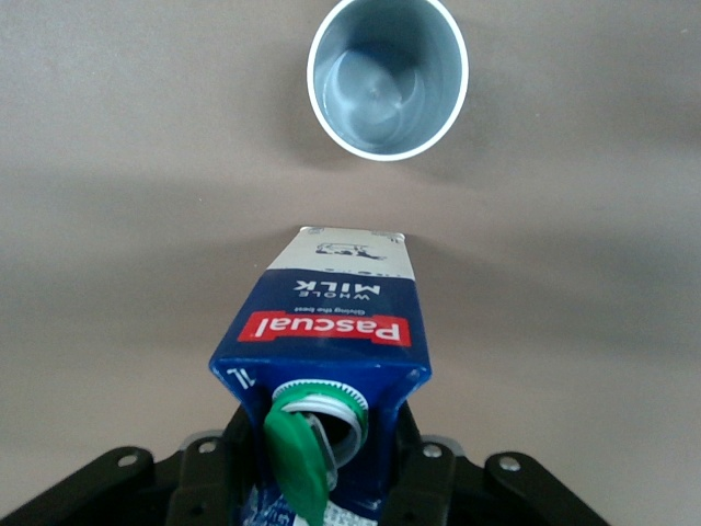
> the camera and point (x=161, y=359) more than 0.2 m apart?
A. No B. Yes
B.
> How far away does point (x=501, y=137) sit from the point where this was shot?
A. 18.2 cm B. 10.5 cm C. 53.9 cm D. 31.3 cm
D.
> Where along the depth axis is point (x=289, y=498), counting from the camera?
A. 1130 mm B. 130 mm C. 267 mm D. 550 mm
B.
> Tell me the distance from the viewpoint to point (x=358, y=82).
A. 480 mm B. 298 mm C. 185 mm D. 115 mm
B.
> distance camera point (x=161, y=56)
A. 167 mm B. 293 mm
B.
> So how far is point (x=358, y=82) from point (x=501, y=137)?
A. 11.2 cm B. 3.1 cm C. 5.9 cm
A.
